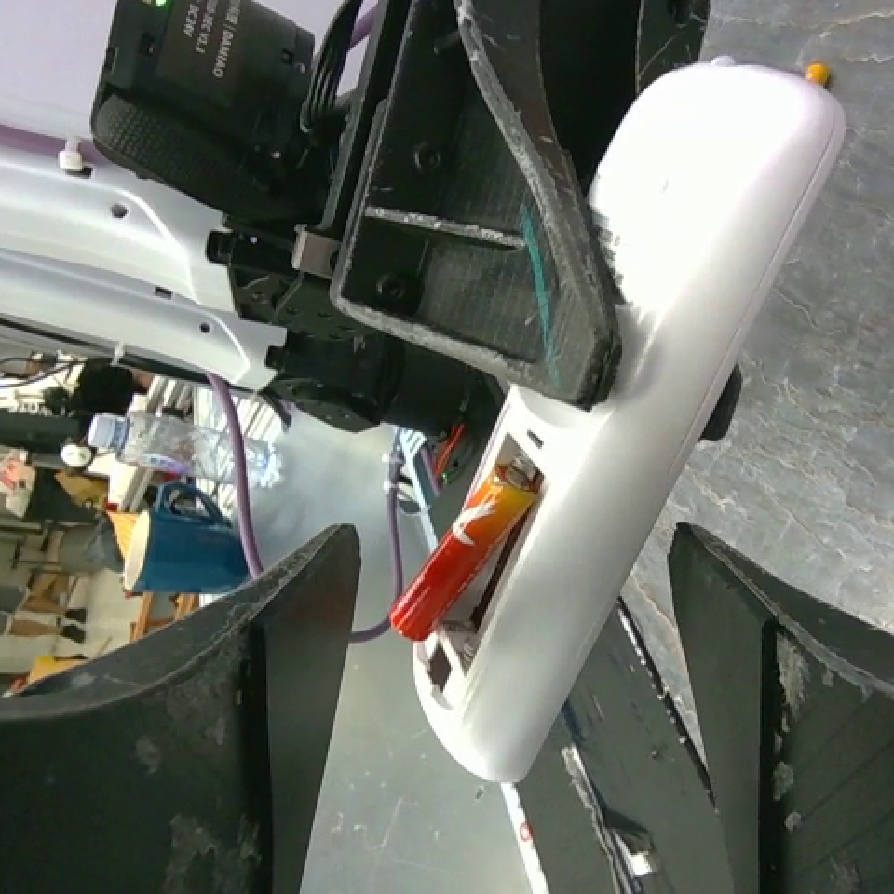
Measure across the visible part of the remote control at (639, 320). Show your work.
Real size ≈ 13.5 cm
Endpoints: (437, 732), (763, 70)
Apparent size = sqrt((763 - 437)^2 + (732 - 70)^2) = 738 px
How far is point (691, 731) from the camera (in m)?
0.324
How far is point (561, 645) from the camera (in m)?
0.135
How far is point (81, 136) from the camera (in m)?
0.270
